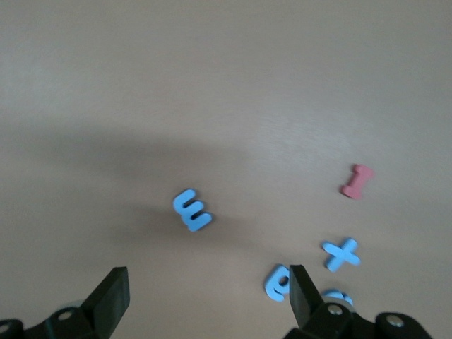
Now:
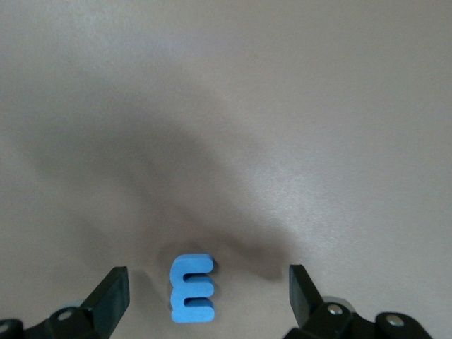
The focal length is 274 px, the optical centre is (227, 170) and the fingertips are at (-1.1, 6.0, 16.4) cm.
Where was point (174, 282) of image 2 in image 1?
[180, 211]
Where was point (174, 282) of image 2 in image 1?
[180, 210]
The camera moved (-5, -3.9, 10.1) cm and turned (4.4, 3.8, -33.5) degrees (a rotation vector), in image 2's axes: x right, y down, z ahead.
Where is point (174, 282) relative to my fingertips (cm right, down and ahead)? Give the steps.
In image 1: (180, 211)
Lens distortion: small
Without the rotation = (180, 211) rotated by (-4.4, -3.8, 33.5) degrees = (140, 193)
Shift in y = 193 - 282 = -89 px
Pixels from centre = 193 - 170 = 23 px
Depth = (focal length × move down - pixels from centre × move ahead) / shift = (274 × (-3.9) - 23 × 10.1) / (-89) = (-1068.6 - 232.3) / (-89) = -1300.9 / (-89) = 14.6 cm
Right of the camera = (x - centre x) × depth / focal length = (174 - 227) × 14.6 / 274 = -2.8 cm
Down from the camera = (y - centre y) × depth / focal length = (282 - 170) × 14.6 / 274 = 6.0 cm
Offset = (right, down, depth) - fingertips = (-2.8, 6.0, 14.6) - (-1.1, 6.0, 16.4) = (-1.7, 0.0, -1.8) cm
Would closing now pinch that exact spot? yes
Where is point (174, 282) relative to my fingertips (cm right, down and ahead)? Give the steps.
In image 1: (180, 210)
Lens distortion: small
Without the rotation = (180, 210) rotated by (-4.4, -3.8, 33.5) degrees = (141, 192)
Shift in y = 192 - 282 = -90 px
Pixels from centre = 192 - 170 = 22 px
Depth = (focal length × move down - pixels from centre × move ahead) / shift = (274 × (-3.9) - 22 × 10.1) / (-90) = (-1068.6 - 222.2) / (-90) = -1290.8 / (-90) = 14.3 cm
Right of the camera = (x - centre x) × depth / focal length = (174 - 227) × 14.3 / 274 = -2.8 cm
Down from the camera = (y - centre y) × depth / focal length = (282 - 170) × 14.3 / 274 = 5.8 cm
Offset = (right, down, depth) - fingertips = (-2.8, 5.8, 14.3) - (-1.1, 6.0, 16.4) = (-1.7, -0.2, -2.1) cm
Would closing now pinch that exact spot? yes
